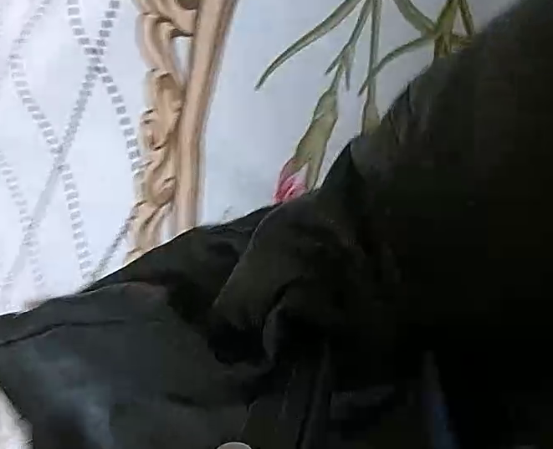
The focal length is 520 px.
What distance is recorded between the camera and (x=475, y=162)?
0.11 m

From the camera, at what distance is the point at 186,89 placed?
0.18 m

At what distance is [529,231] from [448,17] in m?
0.06

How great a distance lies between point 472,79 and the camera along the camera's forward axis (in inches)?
4.39

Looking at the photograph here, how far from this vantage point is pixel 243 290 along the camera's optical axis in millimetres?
130

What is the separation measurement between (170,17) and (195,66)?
0.080 feet

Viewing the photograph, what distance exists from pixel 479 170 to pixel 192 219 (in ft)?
0.37

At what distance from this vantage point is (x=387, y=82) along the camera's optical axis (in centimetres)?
14.0

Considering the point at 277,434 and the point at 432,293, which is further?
the point at 432,293

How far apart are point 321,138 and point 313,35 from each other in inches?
1.24

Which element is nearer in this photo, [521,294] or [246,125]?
[521,294]

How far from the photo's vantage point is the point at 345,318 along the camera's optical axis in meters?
0.12

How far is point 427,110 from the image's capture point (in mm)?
122

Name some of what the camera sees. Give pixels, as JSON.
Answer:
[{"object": "quilt", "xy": [46, 33]}]

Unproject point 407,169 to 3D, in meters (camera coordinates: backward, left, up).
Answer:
(-0.125, -0.032, 0.014)

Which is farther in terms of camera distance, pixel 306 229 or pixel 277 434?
pixel 306 229

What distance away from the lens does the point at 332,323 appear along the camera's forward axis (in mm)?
121

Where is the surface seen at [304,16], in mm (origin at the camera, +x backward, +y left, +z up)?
(-149, -7, 63)
